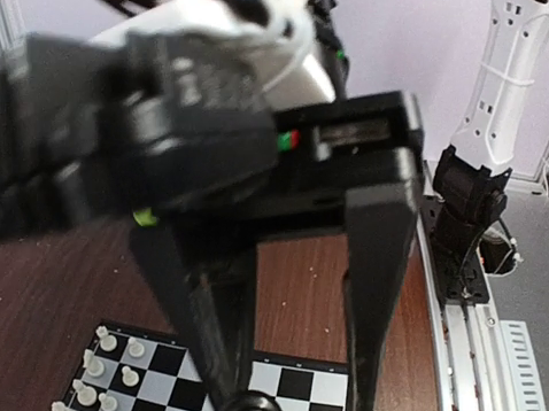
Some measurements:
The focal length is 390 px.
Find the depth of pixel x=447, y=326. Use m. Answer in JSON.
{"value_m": 0.399}
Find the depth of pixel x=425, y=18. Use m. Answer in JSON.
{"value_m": 0.519}
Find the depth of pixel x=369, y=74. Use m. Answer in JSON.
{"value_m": 0.589}
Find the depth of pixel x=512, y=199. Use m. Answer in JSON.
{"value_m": 0.584}
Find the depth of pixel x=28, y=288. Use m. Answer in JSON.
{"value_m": 0.427}
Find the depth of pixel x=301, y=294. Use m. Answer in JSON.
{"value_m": 0.435}
